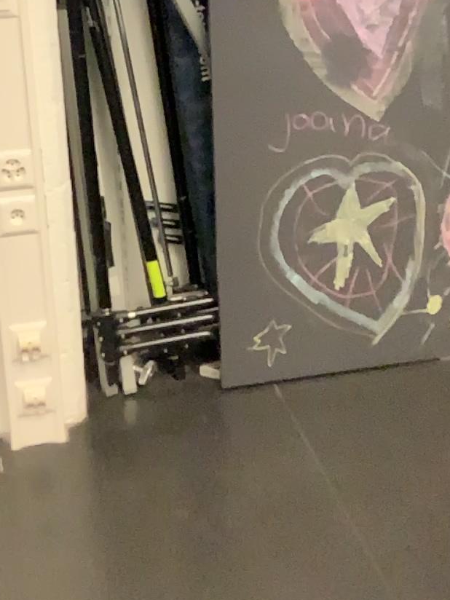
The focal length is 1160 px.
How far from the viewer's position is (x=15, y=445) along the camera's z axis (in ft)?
9.33

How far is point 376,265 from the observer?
301 centimetres

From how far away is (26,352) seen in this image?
2.76m

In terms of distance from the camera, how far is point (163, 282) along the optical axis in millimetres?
3153

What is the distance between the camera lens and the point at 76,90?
9.62 ft

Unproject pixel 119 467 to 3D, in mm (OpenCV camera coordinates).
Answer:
(-245, 384, 2760)

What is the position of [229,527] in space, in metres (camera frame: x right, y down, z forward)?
(0.01, 0.48, 2.53)

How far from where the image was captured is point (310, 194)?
2891mm

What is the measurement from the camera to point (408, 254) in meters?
3.02

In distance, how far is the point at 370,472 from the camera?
2.69 meters

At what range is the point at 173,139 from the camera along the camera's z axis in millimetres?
2931
